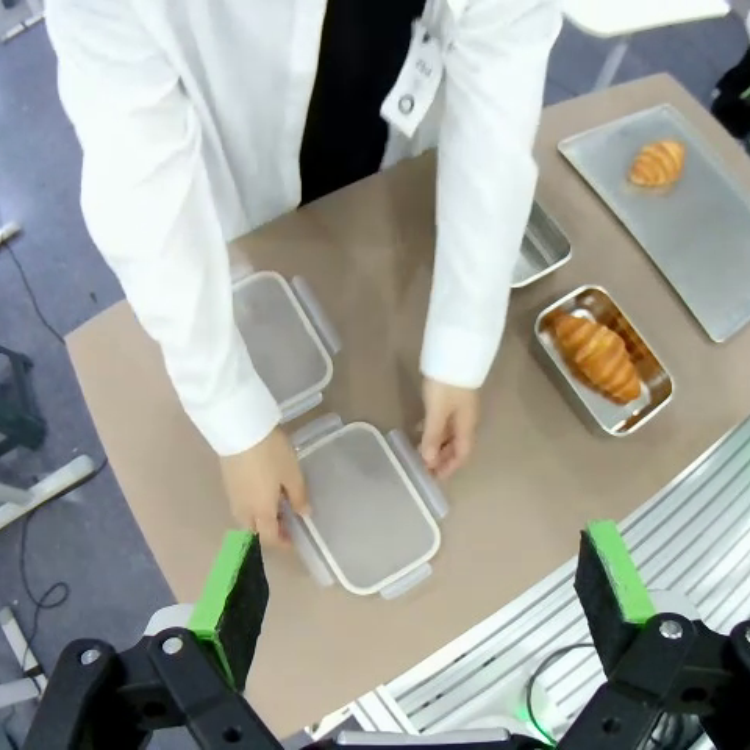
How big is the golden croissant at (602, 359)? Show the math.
Real span ≈ 14.8 cm
Opposite edges: (559, 315), (638, 395)
Apparent span = √((638 - 559)² + (395 - 315)²) = 112 px
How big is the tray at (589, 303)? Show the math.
Real span ≈ 18.9 cm
Opposite edges: (557, 302), (644, 422)
Apparent span = √((644 - 557)² + (422 - 302)²) = 148 px
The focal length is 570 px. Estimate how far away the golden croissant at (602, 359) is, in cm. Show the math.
Depth = focal length · real span / apparent span = 570 · 14.8 / 112 = 75.3 cm
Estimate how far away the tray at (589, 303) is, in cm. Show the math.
Depth = focal length · real span / apparent span = 570 · 18.9 / 148 = 72.8 cm
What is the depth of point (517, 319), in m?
0.748
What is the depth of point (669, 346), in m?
0.763
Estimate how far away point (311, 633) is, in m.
0.602
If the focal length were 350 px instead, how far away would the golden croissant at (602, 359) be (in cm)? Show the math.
Depth = focal length · real span / apparent span = 350 · 14.8 / 112 = 46.2 cm
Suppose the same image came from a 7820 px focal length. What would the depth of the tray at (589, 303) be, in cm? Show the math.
Depth = focal length · real span / apparent span = 7820 · 18.9 / 148 = 998.6 cm
